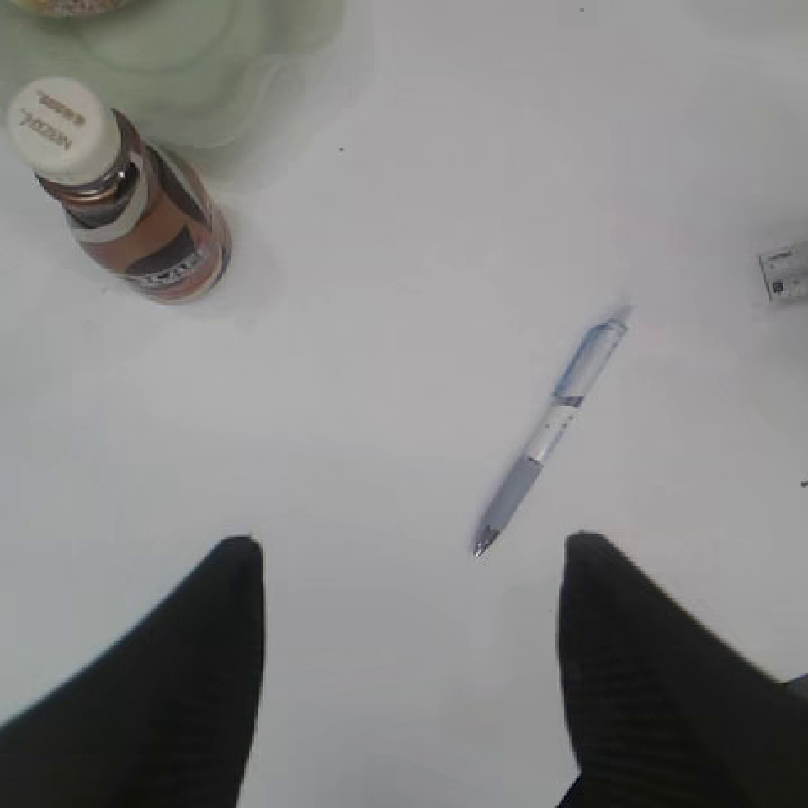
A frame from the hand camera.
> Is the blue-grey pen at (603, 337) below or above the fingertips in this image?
above
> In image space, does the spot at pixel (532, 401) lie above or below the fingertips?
above
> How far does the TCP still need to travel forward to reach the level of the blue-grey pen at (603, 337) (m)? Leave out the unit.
0.300
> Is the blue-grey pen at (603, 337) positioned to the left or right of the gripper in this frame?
right
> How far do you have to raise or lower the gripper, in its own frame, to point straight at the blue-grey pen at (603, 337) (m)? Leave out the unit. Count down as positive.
0.060
